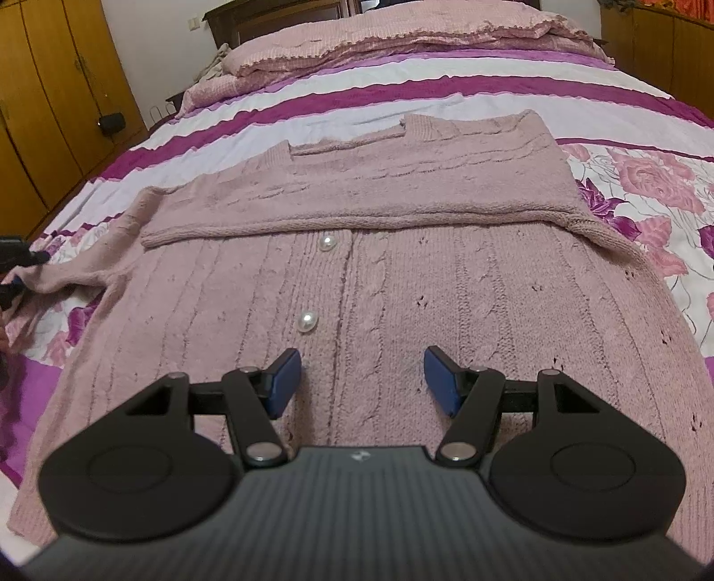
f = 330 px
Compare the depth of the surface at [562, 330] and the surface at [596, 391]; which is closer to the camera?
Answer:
The surface at [596, 391]
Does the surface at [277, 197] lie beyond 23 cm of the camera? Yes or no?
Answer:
Yes
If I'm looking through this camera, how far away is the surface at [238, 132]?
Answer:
Approximately 56 cm
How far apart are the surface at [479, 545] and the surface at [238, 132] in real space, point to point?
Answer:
Approximately 66 cm
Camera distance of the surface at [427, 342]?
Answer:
Approximately 16 cm
